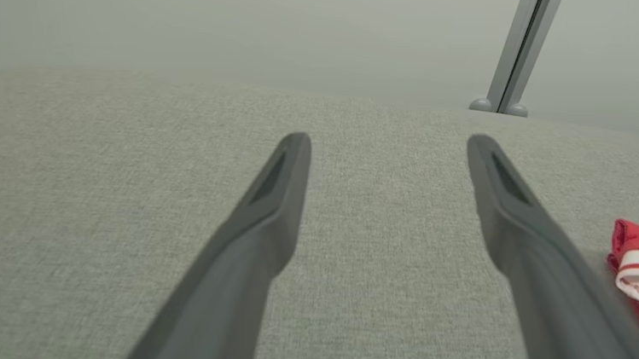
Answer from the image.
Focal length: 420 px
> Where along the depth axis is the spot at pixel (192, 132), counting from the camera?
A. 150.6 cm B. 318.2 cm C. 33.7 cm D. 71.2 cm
C. 33.7 cm
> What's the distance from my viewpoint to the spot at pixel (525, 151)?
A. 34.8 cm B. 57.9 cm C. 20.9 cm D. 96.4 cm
A. 34.8 cm
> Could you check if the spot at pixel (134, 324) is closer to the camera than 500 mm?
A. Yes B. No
A. Yes
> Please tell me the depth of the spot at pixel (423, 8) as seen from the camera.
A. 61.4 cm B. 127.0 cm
A. 61.4 cm
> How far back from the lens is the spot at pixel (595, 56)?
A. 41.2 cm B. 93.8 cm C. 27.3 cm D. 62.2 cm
D. 62.2 cm
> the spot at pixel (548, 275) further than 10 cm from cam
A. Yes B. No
B. No
